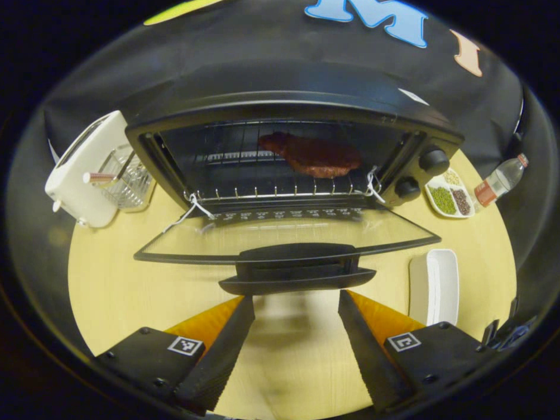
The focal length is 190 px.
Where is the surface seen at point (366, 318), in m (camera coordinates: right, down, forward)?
(0.054, 0.078, 0.093)

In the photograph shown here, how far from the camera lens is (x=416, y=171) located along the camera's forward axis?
18.9cm

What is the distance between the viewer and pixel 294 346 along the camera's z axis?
181mm

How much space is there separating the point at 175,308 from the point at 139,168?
0.27 metres

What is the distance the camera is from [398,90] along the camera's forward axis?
0.13 m

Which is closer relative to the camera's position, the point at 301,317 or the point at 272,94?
the point at 272,94

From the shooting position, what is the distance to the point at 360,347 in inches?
2.96

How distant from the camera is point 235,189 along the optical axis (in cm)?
24.9

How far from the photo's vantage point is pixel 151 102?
4.55 inches

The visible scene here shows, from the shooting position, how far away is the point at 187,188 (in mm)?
218

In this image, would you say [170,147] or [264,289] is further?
[170,147]

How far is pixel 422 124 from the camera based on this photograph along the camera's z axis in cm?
12.1

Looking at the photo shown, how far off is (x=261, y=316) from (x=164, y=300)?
0.15 meters

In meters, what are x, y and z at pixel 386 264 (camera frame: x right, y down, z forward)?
(0.155, 0.090, 0.238)

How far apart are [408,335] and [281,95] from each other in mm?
186

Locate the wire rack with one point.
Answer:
[266, 189]

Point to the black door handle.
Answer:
(295,273)

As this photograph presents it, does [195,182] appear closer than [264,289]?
No

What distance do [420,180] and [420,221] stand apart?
0.11 m
